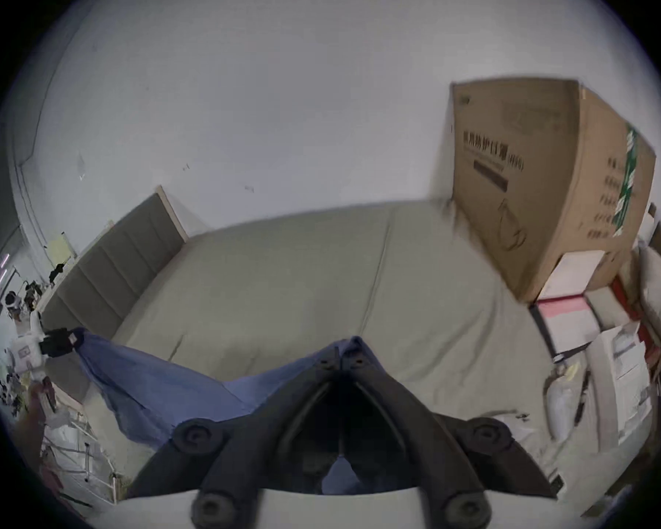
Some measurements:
**I'm trying to figure out if pixel [432, 373] or pixel [210, 212] is closer to the camera. Which?
[A] pixel [432, 373]
[B] pixel [210, 212]**
[A]

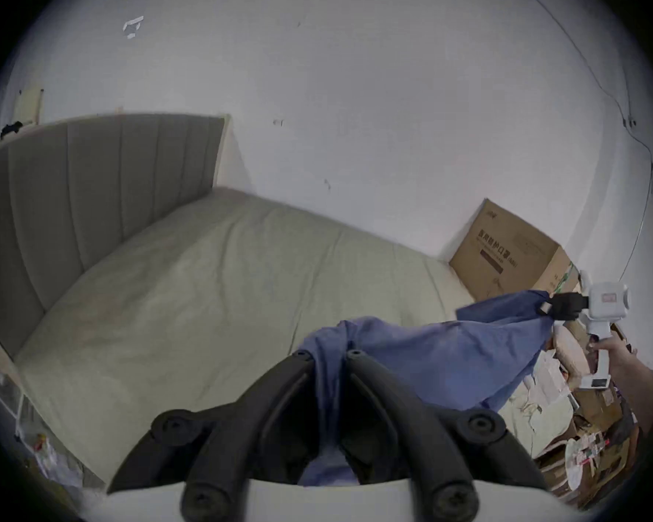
**I'm trying to figure out if pixel [157, 300] or pixel [393, 114] is closer to the camera. Which?
[A] pixel [393, 114]
[B] pixel [157, 300]**
[B]

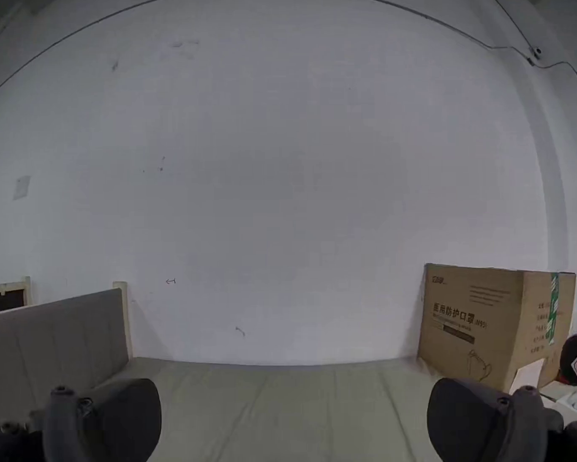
**I'm trying to figure out if pixel [316, 458] or pixel [226, 162] is closer to the camera. Which?
[A] pixel [316, 458]
[B] pixel [226, 162]**
[A]

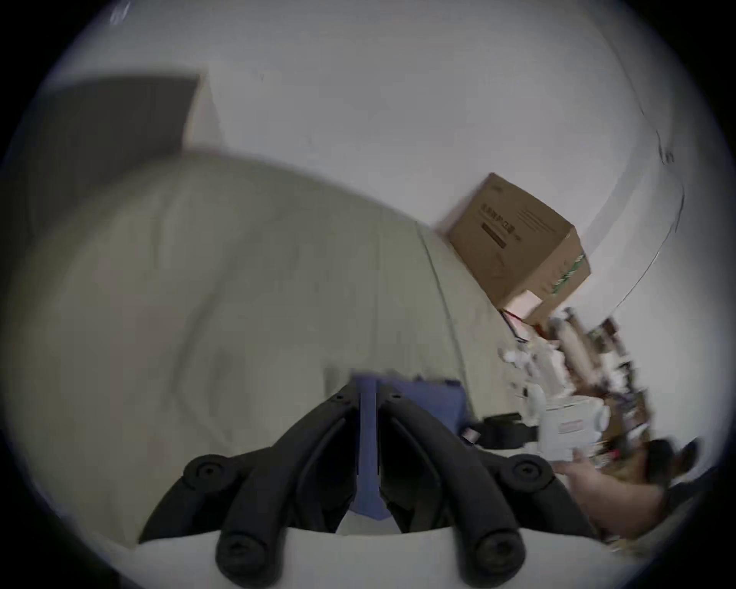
**I'm trying to figure out if pixel [429, 260] or pixel [415, 278] is closer to the camera. Which?
[A] pixel [429, 260]
[B] pixel [415, 278]**
[B]

